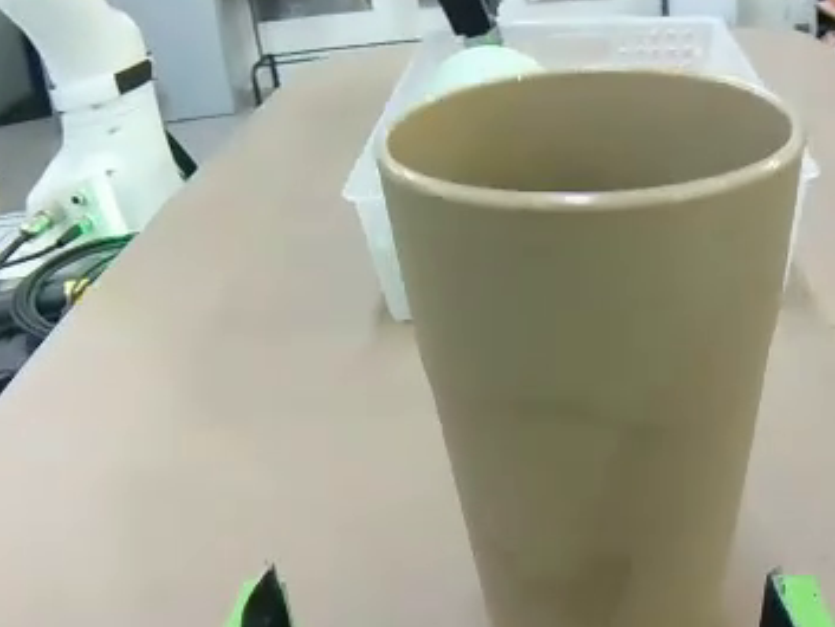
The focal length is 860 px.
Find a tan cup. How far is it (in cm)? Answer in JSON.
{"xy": [594, 221], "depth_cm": 13.1}
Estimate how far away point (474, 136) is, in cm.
19.2
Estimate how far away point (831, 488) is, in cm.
29.3
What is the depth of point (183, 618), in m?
0.262
